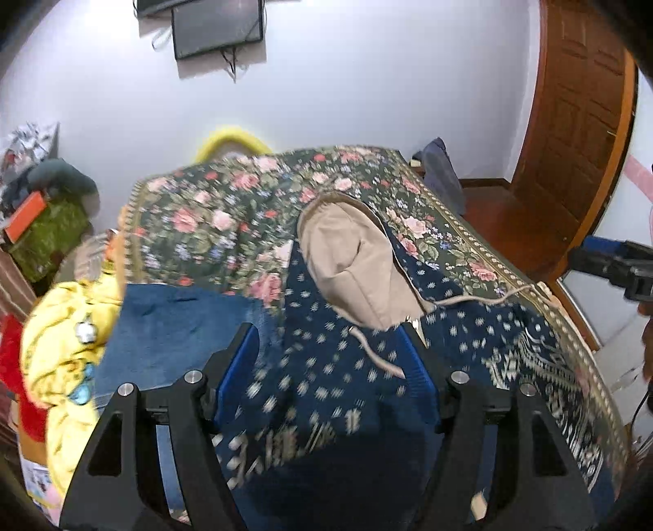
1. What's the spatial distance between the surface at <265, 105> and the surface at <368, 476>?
About 129.0cm apart.
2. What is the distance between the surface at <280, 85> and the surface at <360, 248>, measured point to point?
Roughly 103.5cm in a straight line.
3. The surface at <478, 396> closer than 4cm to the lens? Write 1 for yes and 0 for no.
0
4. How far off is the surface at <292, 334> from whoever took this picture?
Maybe 27.3cm.
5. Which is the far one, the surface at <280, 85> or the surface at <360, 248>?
the surface at <280, 85>
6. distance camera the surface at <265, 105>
Somewhere near 99.2cm.
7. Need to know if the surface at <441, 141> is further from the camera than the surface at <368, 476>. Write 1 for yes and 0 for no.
1
